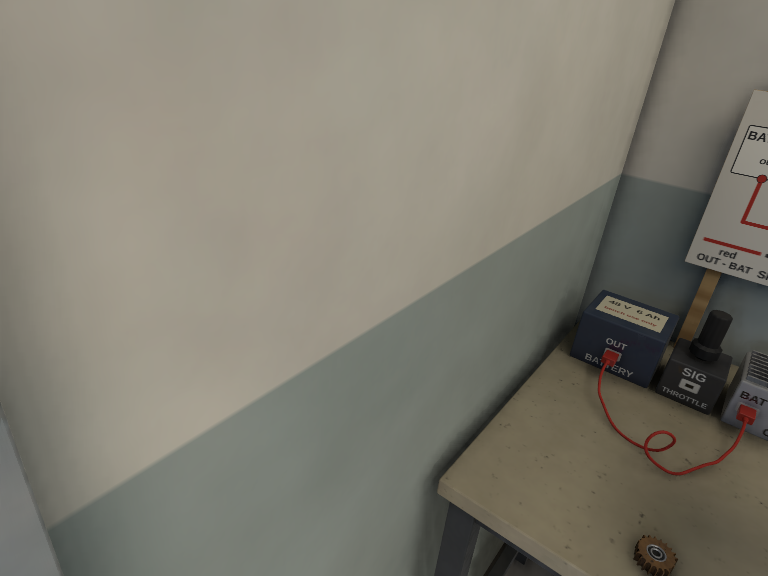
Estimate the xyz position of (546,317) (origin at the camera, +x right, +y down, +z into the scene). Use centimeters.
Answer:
(29.5, 5.4, 92.1)

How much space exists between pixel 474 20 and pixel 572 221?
507mm

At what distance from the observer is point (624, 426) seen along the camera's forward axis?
2.615 ft

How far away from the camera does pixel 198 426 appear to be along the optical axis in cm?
31.0

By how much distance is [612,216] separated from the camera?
102.9cm

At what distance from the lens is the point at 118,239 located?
22.8cm

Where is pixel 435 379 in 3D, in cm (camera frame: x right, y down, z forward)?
(6.0, 10.7, 59.5)

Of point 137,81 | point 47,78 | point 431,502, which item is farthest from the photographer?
point 431,502

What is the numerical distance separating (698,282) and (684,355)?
0.650ft

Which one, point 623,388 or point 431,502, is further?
point 623,388

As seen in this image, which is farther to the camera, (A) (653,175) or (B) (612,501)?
(A) (653,175)

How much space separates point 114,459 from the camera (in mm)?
269

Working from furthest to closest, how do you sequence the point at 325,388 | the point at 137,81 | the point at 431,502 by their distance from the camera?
the point at 431,502
the point at 325,388
the point at 137,81

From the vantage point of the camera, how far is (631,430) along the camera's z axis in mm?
790

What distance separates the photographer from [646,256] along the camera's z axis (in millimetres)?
1014

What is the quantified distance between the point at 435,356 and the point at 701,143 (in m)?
0.684

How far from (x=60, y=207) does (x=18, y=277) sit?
32mm

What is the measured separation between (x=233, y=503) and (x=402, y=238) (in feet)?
0.786

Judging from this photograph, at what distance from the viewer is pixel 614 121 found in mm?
817

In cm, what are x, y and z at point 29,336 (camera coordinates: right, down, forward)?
(-14.8, 2.0, 21.2)

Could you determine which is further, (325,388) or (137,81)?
(325,388)

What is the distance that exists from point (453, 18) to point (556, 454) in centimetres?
60.2

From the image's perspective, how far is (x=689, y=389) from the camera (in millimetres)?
839
